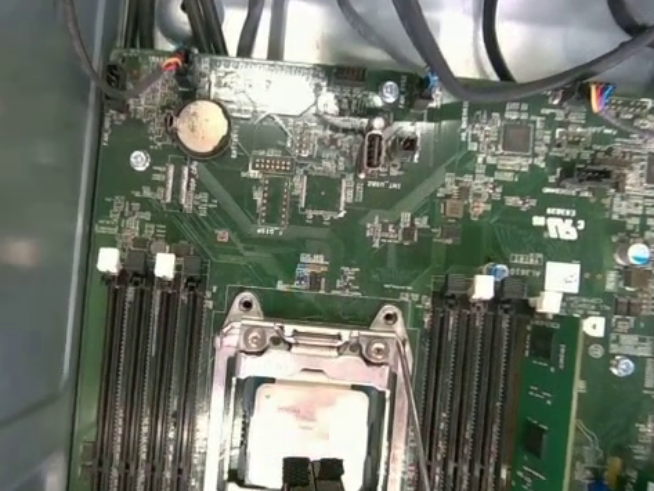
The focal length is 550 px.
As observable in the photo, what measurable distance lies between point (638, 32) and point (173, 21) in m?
0.181

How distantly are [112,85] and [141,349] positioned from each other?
0.327ft

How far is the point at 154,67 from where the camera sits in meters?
0.212

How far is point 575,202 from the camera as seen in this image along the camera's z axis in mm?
223

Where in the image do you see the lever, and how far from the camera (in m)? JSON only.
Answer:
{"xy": [412, 410], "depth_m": 0.211}

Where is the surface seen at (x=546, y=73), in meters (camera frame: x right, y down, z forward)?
(0.091, -0.071, 0.239)

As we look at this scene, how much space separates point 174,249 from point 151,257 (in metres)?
0.010

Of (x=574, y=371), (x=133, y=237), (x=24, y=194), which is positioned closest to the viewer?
(x=24, y=194)

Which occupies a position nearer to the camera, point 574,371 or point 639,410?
point 574,371

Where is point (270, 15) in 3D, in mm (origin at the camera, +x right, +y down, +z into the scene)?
(-24, -96, 233)

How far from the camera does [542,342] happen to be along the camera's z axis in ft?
0.655

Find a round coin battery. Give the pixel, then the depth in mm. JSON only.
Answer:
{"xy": [203, 126], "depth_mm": 207}

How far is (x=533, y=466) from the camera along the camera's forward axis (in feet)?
0.644

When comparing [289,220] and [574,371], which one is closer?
[574,371]

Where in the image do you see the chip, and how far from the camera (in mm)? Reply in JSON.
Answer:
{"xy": [306, 422], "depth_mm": 201}

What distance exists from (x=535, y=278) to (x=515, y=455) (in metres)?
0.068

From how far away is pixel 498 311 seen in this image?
0.211m

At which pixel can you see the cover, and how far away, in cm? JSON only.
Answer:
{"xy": [313, 336], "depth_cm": 20.5}

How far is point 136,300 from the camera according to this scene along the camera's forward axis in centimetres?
20.2

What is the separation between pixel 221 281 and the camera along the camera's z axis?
0.209m

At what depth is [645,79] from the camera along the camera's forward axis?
0.239 meters

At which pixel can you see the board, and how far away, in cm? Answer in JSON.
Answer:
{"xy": [299, 223], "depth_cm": 21.3}
